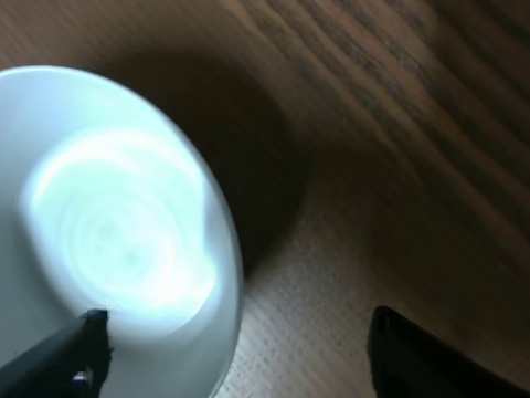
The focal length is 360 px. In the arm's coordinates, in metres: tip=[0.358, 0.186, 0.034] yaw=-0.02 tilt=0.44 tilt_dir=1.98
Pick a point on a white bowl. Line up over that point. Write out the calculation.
White bowl: at (63, 232)
Spot straight below the gripper: (250, 281)
Gap right in the image: about -0.077 m
Gap up in the image: about 0.016 m
Image right, in the arm's axes = (cos(yaw), sin(yaw)) = (cos(-0.02), sin(-0.02)) = (1.000, -0.020)
Image up, in the arm's axes = (-sin(yaw), cos(yaw)) = (0.020, 1.000)
Move = gap right * image right + gap up * image up = -0.077 * (1.000, -0.020) + 0.016 * (0.020, 1.000) = (-0.077, 0.018) m
New position = tip + move = (0.358, 0.186) + (-0.077, 0.018) = (0.281, 0.204) m
Length of the move = sqrt((-0.077)^2 + 0.018^2) = 0.079 m
Lined up to begin with (within 0.02 m)? 0.079 >= 0.02, so no
